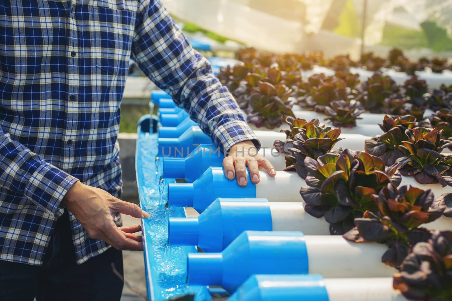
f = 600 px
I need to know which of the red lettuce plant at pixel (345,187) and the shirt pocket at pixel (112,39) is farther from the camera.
The shirt pocket
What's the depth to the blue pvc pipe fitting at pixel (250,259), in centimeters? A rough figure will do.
85 centimeters
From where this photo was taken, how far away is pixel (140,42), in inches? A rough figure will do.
58 inches
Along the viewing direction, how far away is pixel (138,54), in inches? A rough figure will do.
59 inches
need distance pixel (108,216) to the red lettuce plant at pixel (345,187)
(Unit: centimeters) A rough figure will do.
46 centimeters
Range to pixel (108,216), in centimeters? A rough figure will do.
115 centimeters
